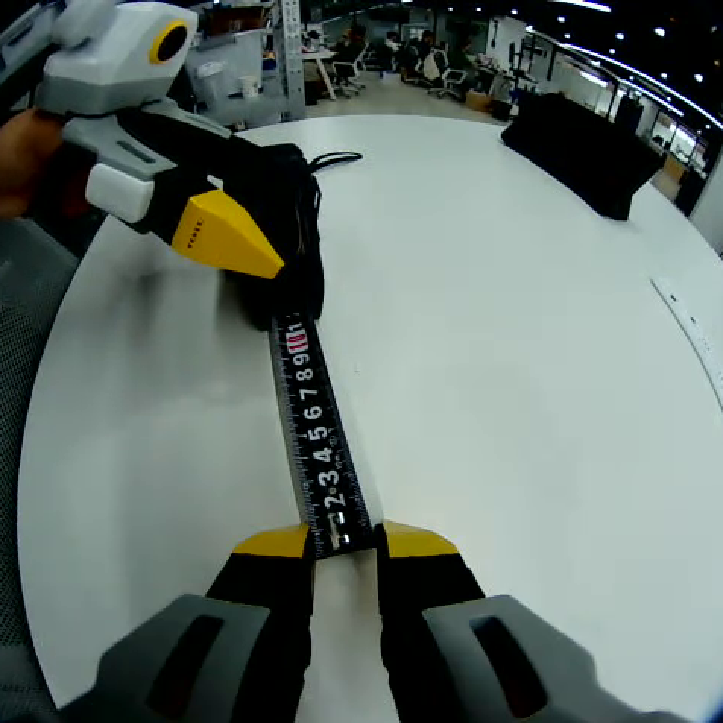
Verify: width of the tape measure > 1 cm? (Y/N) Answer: Y
